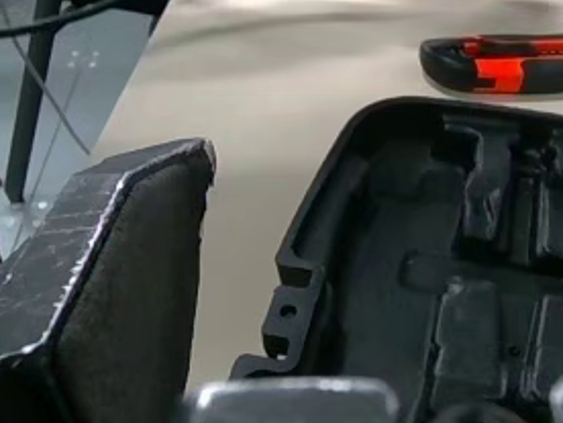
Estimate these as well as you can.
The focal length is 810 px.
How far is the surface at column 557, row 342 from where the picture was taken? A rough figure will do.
24 centimeters
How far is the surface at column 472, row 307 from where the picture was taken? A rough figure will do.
25 centimeters
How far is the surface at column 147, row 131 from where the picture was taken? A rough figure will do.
35 centimeters
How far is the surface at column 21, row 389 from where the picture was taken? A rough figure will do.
6 centimeters
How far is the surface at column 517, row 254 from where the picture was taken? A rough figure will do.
28 centimeters
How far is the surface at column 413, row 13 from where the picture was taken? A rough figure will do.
42 centimeters
